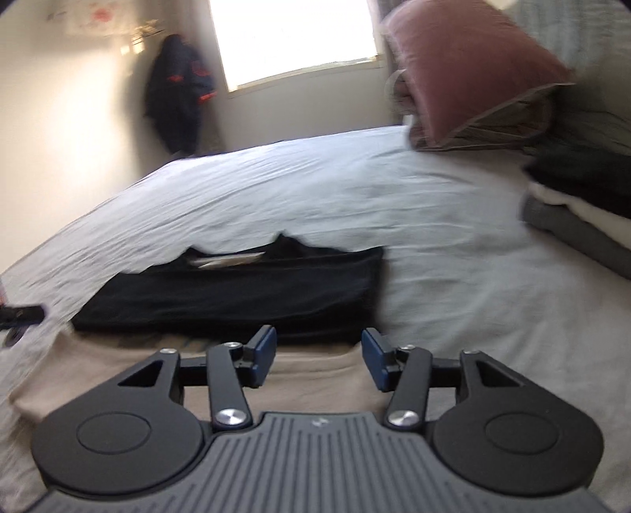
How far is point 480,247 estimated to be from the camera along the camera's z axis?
0.30 metres

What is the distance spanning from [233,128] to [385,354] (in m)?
2.79

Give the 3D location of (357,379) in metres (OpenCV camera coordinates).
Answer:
(0.026, 0.077, 0.184)

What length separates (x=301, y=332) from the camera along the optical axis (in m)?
0.22

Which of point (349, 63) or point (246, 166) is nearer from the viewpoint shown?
point (246, 166)

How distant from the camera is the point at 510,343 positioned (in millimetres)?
183

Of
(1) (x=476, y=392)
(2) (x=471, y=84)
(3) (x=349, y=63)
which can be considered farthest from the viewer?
(3) (x=349, y=63)

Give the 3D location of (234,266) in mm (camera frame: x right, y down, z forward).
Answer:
(-99, 5, 336)

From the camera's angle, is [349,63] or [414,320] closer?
[414,320]

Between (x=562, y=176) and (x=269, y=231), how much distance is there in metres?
0.41

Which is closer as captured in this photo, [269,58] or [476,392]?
[476,392]

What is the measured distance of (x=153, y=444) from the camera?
43 millimetres

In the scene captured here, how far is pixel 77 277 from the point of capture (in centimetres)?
45.8

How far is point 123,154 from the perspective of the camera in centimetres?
186.9

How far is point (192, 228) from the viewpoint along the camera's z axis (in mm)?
536

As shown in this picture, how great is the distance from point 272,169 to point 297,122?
174.6 cm

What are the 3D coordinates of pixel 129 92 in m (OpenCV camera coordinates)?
(-1.616, -1.453, 1.807)

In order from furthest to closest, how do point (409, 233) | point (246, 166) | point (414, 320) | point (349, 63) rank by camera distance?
point (349, 63) → point (246, 166) → point (409, 233) → point (414, 320)

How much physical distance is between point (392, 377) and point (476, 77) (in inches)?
25.99

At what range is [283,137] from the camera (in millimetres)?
2420

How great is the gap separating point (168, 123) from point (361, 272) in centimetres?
248.6

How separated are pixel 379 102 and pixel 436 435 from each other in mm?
2509

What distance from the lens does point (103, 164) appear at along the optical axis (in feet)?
5.54
